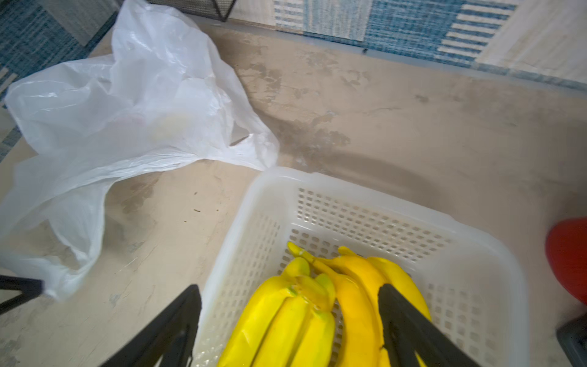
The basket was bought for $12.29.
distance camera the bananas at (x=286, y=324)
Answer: about 21.5 cm
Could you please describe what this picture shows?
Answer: A white plastic basket holding yellow bananas sits on a beige surface beside a crumpled white plastic bag, with a patterned blue and white tiled area behind and part of a red object at the right edge.
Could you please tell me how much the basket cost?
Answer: It cost $12.29.
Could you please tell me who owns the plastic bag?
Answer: Sorry, the photo doesn't show who owns it.
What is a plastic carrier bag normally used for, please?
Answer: It is normally used for carrying shopping or other items.
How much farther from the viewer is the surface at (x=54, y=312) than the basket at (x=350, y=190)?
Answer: about 8.5 cm
